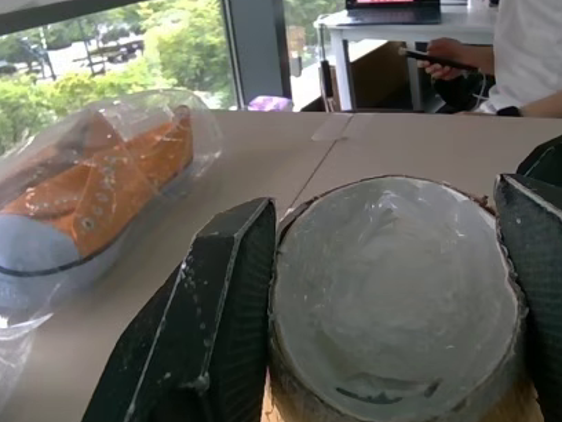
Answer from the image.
- I want to know how far the spot at (431, 408) is from the camera.
- 7.3 cm
- From the camera, how far is the spot at (69, 259)?
- 43.4 cm
- Say whether the spot at (519, 50) is located less than 70 cm from the camera that shot this. (yes/no)
- no
- The spot at (194, 148) further away than the spot at (245, 323)? (yes/no)
- yes
- How far into the scene is the spot at (0, 353), counting from the camera?
- 38.7 cm
- distance from camera to the spot at (37, 14)?
- 98.2 cm
- I need the actual distance from the spot at (519, 50) to the spot at (245, 323), not the on-screen one.
- 104.0 cm
- what is distance between the spot at (194, 148) and the spot at (431, 408)
- 56.5 cm
